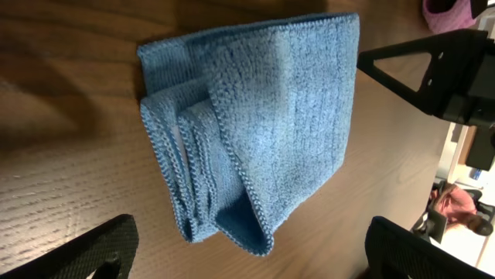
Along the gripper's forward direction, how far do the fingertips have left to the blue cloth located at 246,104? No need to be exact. Roughly 5 centimeters.
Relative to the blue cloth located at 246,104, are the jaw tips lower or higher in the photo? Lower.
